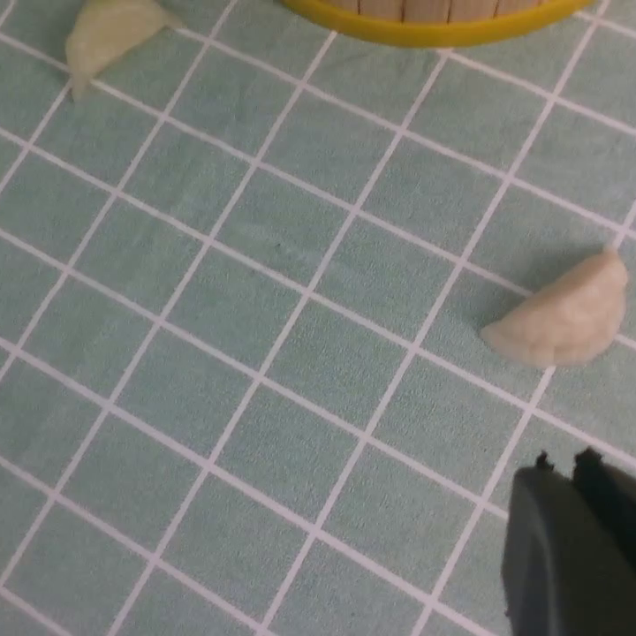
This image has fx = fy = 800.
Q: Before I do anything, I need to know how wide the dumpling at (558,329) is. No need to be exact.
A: 3 cm
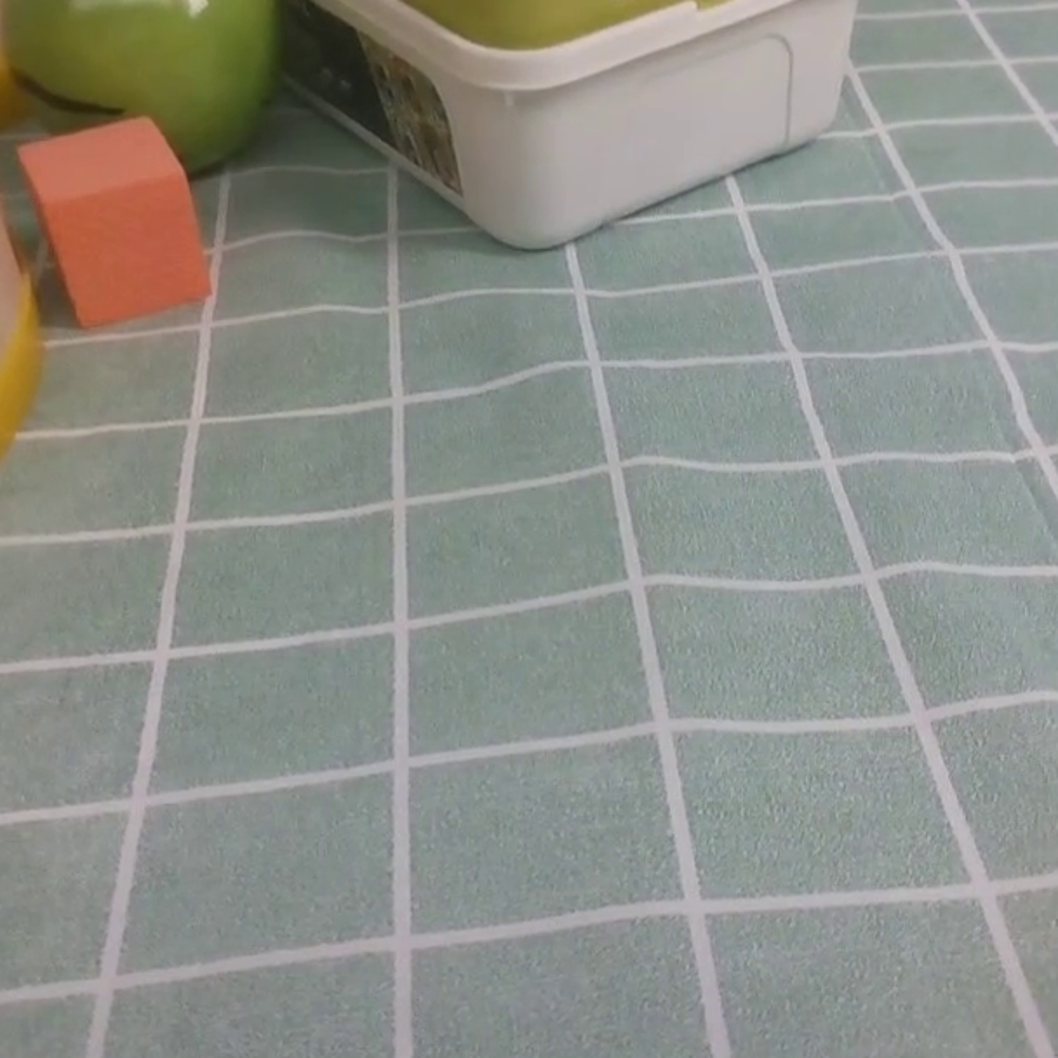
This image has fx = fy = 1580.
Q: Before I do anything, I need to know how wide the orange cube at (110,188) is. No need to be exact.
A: 4 cm
